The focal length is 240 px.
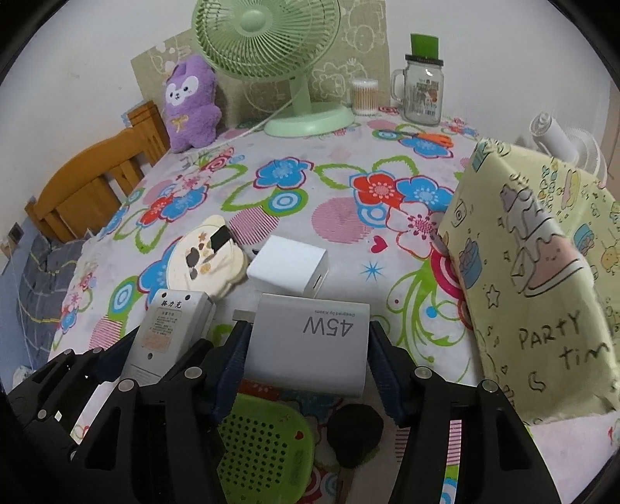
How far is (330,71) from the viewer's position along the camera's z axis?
390 millimetres

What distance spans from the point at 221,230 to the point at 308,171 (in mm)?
141

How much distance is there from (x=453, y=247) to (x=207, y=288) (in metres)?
0.181

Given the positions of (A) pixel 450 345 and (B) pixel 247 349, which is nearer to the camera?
(B) pixel 247 349

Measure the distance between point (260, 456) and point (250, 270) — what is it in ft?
0.394

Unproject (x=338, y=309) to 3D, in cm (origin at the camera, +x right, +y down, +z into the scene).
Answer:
(1.4, 2.0, 11.0)

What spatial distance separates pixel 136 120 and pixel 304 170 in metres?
0.484

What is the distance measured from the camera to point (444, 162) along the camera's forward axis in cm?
26.2

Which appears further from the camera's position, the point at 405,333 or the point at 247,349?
the point at 405,333

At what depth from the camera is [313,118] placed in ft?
1.155

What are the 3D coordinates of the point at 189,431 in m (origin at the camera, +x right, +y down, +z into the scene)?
(-0.032, 0.045, 0.047)

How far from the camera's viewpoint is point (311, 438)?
0.104 metres

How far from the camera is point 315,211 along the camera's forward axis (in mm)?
224

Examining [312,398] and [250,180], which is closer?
[312,398]

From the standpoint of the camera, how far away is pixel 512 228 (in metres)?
0.083

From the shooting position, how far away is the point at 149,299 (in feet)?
0.613

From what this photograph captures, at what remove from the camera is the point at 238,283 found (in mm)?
183
